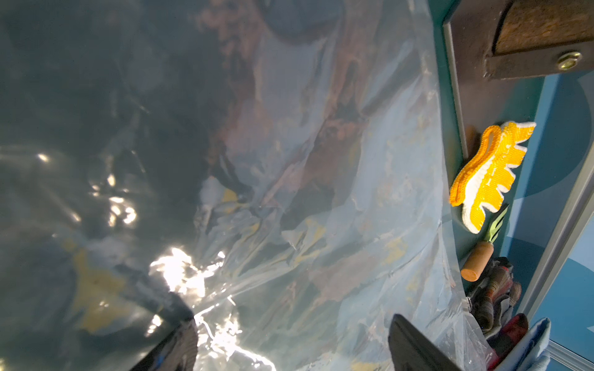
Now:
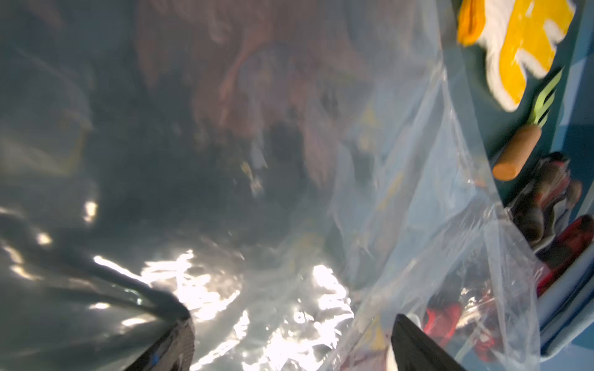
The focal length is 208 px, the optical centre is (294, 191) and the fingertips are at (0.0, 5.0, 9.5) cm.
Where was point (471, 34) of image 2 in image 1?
[456, 201]
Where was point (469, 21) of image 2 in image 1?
[456, 194]
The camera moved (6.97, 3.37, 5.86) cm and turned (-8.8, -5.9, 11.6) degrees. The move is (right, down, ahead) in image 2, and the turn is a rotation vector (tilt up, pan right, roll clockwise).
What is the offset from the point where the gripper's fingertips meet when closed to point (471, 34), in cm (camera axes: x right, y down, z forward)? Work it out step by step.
Match in image 1: (456, 201)
Lens distortion: small, but non-square pixels can throw off triangulation
Depth: about 12.3 cm
Right of the camera: about 10.5 cm
Down from the camera: about -8.8 cm
From the fingertips = (right, down, depth) - fingertips = (10.5, -8.8, 12.3) - (0.0, 5.0, 9.5) = (10.5, -13.8, 2.8) cm
Between the fingers? no
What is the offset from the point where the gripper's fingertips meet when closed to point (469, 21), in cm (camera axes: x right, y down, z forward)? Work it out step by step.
Match in image 1: (456, 194)
Lens distortion: small, but non-square pixels can throw off triangulation
Depth: about 12.0 cm
Right of the camera: about 10.1 cm
Down from the camera: about -9.3 cm
From the fingertips = (right, down, depth) - fingertips = (10.1, -9.3, 12.0) - (0.0, 5.0, 9.5) = (10.1, -14.3, 2.5) cm
Between the fingers? no
